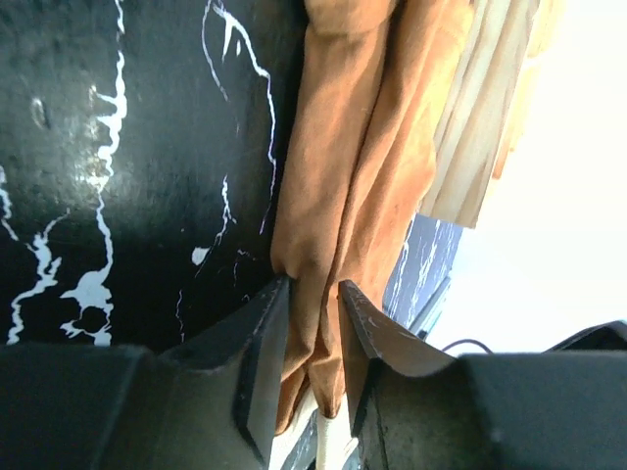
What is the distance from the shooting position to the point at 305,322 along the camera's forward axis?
14.0 cm

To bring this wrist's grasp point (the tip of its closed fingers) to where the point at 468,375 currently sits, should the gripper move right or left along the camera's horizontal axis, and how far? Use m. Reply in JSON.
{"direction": "right", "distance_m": 0.017}

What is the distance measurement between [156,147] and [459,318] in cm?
79.0

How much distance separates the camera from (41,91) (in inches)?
2.47

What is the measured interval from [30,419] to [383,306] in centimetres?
30.9

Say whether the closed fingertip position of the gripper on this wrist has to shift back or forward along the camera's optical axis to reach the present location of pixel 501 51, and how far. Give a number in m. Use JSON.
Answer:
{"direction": "forward", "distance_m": 0.088}

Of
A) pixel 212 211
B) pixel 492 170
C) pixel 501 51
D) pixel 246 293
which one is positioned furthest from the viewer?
pixel 492 170

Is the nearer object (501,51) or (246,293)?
(246,293)

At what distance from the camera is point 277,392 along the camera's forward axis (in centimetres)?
13.2

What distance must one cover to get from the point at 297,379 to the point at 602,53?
695 millimetres

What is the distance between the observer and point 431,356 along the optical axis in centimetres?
7.6

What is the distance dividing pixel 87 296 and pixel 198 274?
32 mm

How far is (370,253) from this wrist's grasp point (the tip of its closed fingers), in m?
0.035

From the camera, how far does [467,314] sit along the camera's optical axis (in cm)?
76.8

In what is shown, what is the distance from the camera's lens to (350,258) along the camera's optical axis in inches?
5.99

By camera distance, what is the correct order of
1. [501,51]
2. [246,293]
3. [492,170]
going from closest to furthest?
1. [246,293]
2. [501,51]
3. [492,170]

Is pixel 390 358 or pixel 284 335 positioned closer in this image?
pixel 390 358

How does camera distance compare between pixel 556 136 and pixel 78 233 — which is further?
pixel 556 136

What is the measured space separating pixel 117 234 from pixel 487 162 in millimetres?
255

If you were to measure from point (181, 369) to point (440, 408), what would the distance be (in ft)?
0.098

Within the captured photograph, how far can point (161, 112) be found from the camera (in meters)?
0.083

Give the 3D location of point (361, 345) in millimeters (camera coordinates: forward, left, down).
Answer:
(84, -10, 24)

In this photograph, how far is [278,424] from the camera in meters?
0.150

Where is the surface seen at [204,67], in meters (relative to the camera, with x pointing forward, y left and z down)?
(0.090, 0.026, -0.041)

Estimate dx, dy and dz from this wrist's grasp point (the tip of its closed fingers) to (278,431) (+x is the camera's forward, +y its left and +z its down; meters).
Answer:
(0.001, 0.012, 0.057)

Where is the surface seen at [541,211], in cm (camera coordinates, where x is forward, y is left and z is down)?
(65.8, -39.3, -4.6)

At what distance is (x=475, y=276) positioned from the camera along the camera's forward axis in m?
0.740
